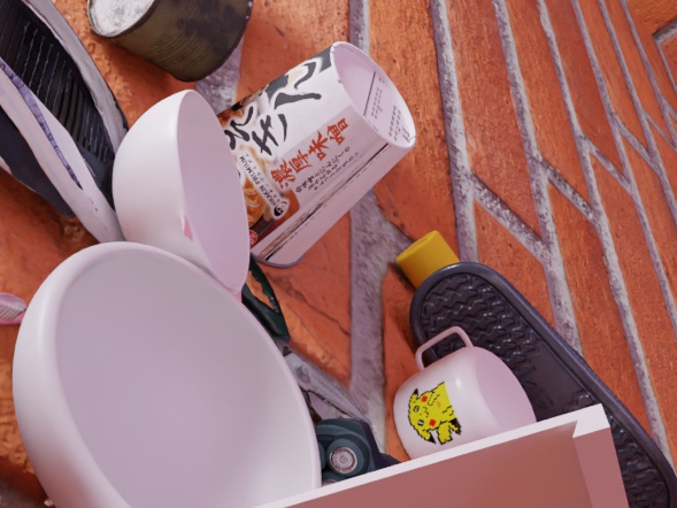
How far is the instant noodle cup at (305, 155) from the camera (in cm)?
72.7
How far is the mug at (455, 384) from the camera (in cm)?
76.7
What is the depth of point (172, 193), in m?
0.573
